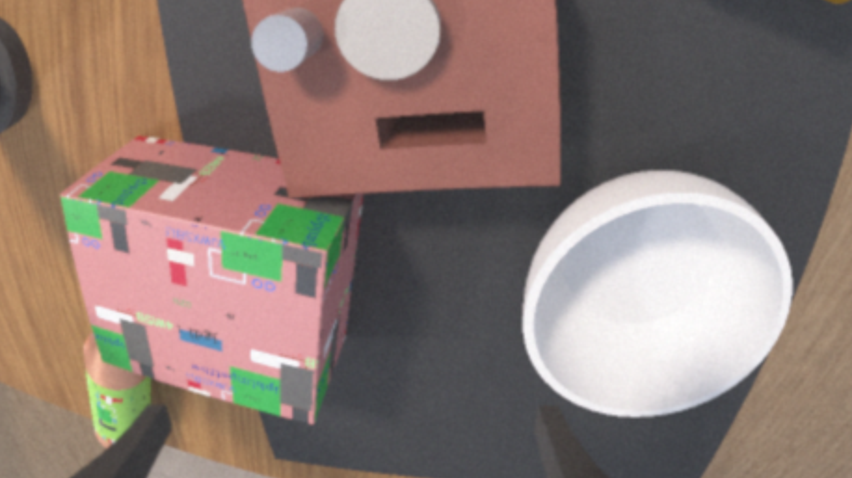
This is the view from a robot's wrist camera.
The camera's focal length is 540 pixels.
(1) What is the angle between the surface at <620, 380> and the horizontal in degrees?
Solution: 79°
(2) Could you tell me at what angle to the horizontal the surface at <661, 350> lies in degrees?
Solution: 61°
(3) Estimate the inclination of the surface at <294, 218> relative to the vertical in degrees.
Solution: 0°
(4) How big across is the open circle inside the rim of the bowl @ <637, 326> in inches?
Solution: 5.4 inches
